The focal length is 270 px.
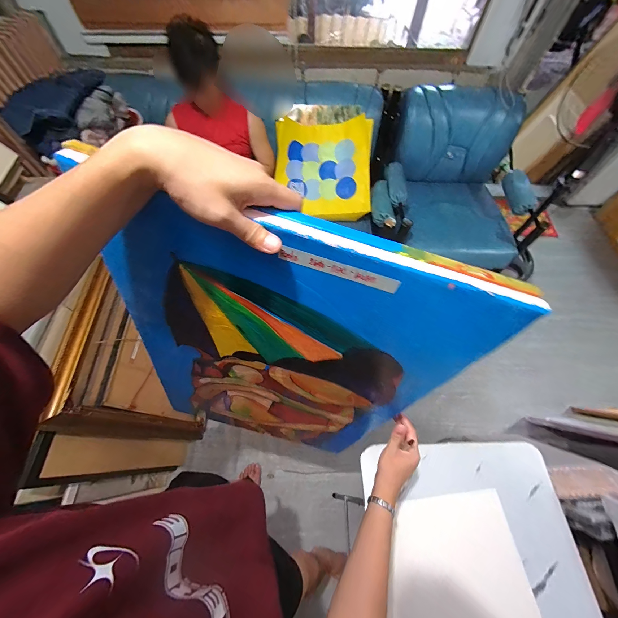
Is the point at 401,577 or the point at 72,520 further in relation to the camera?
the point at 401,577

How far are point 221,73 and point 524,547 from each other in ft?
7.273

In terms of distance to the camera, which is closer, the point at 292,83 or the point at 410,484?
the point at 410,484

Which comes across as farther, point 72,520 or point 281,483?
point 281,483

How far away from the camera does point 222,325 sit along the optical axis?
1.313ft

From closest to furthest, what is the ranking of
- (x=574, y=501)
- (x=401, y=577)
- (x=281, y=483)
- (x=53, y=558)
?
(x=53, y=558) < (x=401, y=577) < (x=574, y=501) < (x=281, y=483)

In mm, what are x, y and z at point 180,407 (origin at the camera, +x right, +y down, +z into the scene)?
(-326, 250, 683)

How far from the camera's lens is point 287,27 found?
60.56 inches

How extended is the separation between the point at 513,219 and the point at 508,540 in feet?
7.006

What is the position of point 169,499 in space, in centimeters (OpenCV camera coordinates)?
(-15.9, 21.6, 30.7)

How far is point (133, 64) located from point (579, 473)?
8.621 feet

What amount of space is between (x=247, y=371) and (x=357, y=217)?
1150 mm

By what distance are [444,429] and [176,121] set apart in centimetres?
195.9

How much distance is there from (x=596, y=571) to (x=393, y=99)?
2.097 m

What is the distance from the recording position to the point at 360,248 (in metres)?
0.264

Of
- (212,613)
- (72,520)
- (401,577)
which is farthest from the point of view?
(401,577)

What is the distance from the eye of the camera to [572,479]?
859 mm

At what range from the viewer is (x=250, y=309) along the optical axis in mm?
361

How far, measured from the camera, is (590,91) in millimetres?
1160

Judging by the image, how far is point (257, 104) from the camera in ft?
4.487

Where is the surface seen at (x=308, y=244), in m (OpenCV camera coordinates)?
(0.000, -0.063, 0.264)

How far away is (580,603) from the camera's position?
58.7cm

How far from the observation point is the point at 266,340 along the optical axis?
408 millimetres
